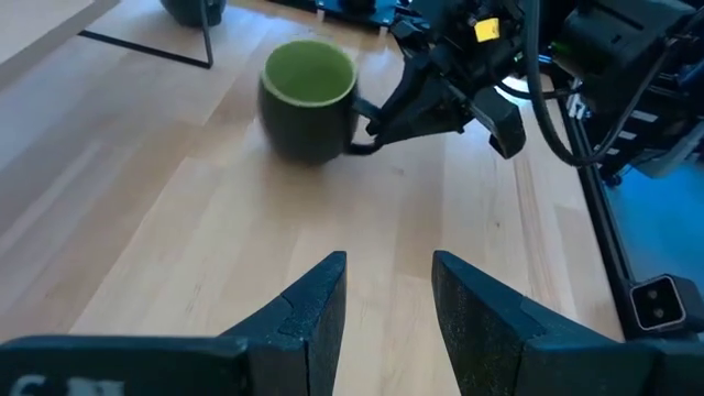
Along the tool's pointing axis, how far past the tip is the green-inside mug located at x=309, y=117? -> 0.22 m.
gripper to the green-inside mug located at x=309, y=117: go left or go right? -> Left.
